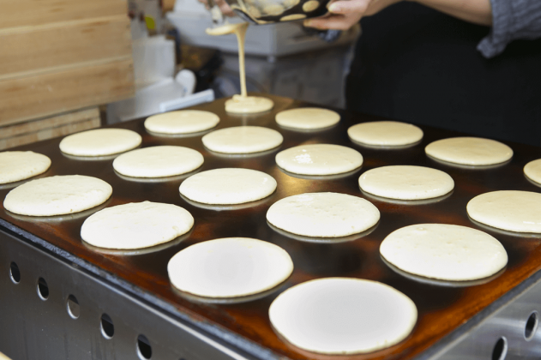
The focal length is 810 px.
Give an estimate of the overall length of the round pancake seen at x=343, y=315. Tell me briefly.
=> The span of the round pancake seen at x=343, y=315 along its longest direction is 0.100 metres.
